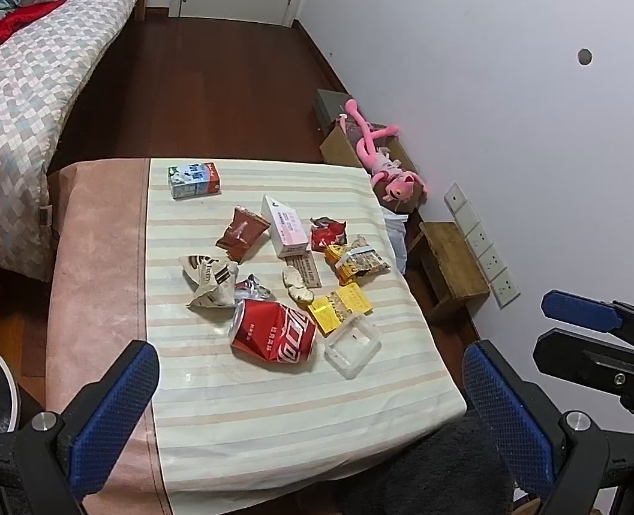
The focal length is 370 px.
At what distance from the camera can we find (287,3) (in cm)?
228.4

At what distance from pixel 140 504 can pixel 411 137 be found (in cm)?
147.1

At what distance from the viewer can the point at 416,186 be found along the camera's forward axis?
128.2 centimetres

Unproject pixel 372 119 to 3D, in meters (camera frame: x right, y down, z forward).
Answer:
(0.268, -0.658, 1.665)

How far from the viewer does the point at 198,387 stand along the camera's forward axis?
45.2 centimetres

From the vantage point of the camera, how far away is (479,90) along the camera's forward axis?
1073 millimetres

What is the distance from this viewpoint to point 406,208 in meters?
1.32

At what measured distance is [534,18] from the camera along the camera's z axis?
0.81m

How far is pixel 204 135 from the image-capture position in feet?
4.71

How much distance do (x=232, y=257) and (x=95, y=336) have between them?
0.25 metres

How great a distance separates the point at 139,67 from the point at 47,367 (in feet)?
5.78

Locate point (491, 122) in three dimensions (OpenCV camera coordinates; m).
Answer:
(0.575, -0.433, 1.050)

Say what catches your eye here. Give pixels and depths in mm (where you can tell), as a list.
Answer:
- pink plush toy (385, 165): 1277 mm
- clear plastic tray (353, 346)
- yellow box (343, 306): 587 mm
- small wooden stool (454, 270): 1086 mm
- bed (7, 111): 537 mm
- white-pink box (286, 226): 616 mm

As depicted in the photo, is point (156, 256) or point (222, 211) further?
point (222, 211)

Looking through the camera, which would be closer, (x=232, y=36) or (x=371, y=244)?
(x=371, y=244)

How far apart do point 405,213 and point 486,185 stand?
34.0 cm

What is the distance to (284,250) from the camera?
60.6cm

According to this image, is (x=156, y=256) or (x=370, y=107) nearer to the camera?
(x=156, y=256)
